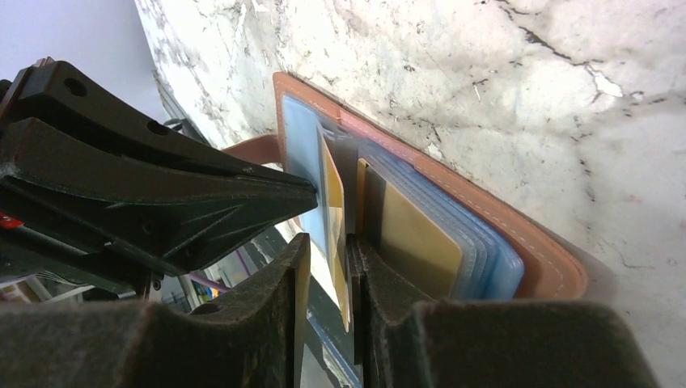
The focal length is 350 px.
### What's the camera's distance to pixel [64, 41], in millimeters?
About 541 mm.

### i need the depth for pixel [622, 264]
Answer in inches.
About 2.9 in.

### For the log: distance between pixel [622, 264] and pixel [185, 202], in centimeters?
About 14.6 cm.

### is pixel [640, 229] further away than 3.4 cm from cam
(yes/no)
Yes.

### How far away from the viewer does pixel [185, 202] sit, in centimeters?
About 14.6 cm.

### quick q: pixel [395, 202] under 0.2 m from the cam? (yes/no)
Yes.

